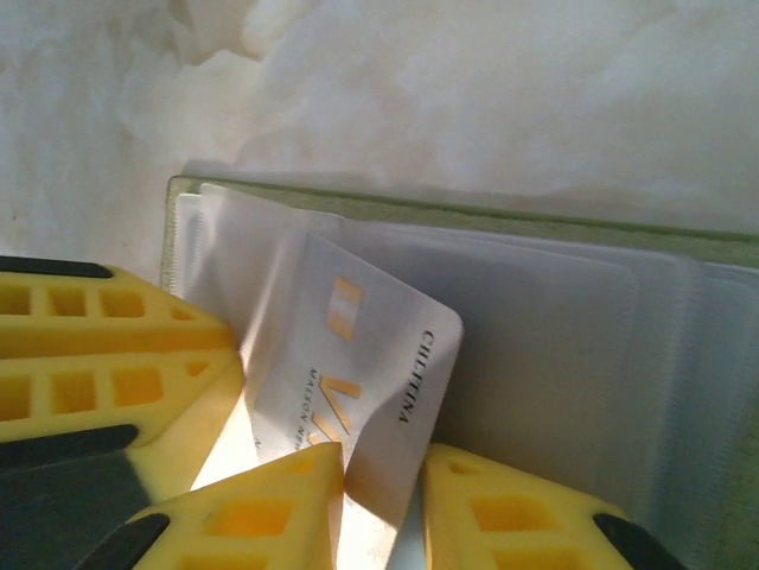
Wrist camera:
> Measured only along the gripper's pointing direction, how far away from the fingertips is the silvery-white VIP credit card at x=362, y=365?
0.5 centimetres.
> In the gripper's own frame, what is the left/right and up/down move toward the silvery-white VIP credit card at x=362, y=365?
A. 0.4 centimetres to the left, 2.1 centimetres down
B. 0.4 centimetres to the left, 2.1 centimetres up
B
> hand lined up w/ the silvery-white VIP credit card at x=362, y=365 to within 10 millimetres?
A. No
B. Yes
A
